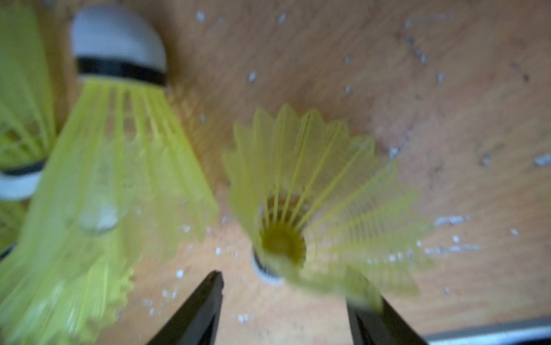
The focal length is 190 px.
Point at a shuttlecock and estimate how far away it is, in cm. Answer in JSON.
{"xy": [320, 201], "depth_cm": 9.2}
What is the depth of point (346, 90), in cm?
7.4
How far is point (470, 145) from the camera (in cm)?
7.5
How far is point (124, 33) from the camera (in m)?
0.062
